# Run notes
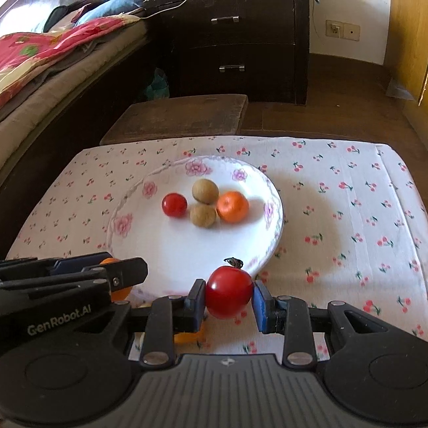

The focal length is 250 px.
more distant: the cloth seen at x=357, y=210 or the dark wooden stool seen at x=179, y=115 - the dark wooden stool
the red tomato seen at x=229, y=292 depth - 13.2 centimeters
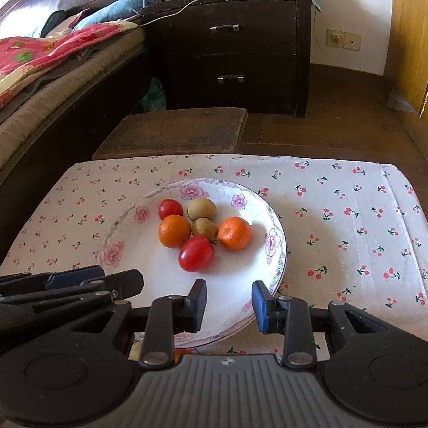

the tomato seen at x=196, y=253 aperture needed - 3.2 centimeters
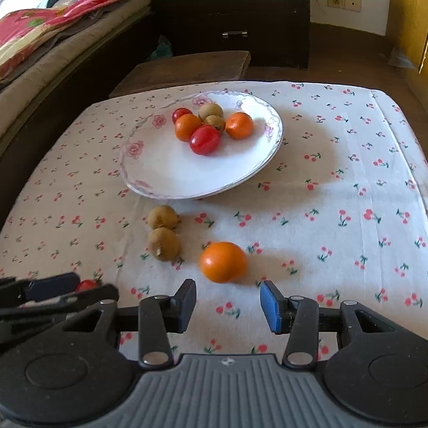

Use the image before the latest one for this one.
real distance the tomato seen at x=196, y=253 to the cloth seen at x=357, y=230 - 17.5 centimeters
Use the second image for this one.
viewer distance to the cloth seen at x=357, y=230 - 24.6 centimeters
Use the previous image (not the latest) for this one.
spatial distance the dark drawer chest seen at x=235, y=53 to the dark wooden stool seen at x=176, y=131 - 51.4 centimeters
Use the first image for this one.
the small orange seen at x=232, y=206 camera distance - 24.9 centimeters
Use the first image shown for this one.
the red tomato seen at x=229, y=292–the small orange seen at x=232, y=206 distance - 13.1 centimeters
